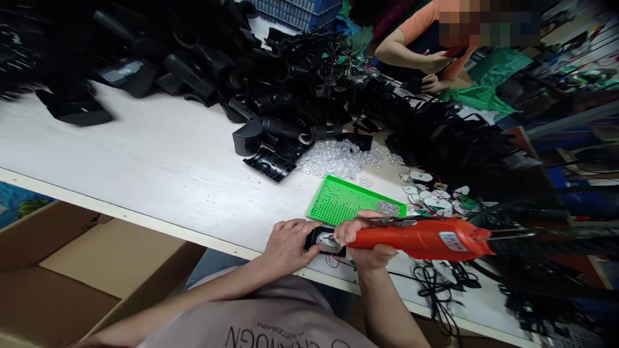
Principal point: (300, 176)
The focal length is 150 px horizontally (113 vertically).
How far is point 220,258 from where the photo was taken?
390 mm

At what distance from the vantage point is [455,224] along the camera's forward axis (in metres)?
0.126

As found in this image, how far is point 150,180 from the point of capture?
12.74 inches

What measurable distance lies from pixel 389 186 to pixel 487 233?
0.383 metres

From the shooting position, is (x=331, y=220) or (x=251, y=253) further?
(x=331, y=220)

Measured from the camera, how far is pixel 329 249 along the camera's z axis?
1.026ft

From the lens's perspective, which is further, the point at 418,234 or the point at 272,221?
the point at 272,221

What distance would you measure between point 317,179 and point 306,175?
0.032m

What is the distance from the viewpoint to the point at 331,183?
41.3 centimetres

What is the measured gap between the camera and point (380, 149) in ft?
1.806

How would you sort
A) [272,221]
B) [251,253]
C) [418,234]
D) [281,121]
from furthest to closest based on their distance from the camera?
1. [281,121]
2. [272,221]
3. [251,253]
4. [418,234]

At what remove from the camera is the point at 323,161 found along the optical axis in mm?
433

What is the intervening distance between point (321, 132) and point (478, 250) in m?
0.408

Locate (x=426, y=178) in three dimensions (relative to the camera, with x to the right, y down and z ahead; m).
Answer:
(0.388, 0.009, 0.474)

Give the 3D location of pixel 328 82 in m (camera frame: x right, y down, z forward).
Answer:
(0.109, -0.491, 0.609)

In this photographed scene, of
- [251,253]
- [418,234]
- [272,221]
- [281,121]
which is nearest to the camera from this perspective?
[418,234]

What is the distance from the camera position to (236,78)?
0.383m

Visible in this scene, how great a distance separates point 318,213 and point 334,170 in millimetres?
160

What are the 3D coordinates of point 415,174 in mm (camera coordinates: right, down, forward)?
(363, -7, 486)

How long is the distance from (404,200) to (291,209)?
13.81 inches

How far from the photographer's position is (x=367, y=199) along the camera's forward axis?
0.423m

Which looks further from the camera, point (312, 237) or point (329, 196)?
point (329, 196)

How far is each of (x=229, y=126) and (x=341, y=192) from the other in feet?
1.298
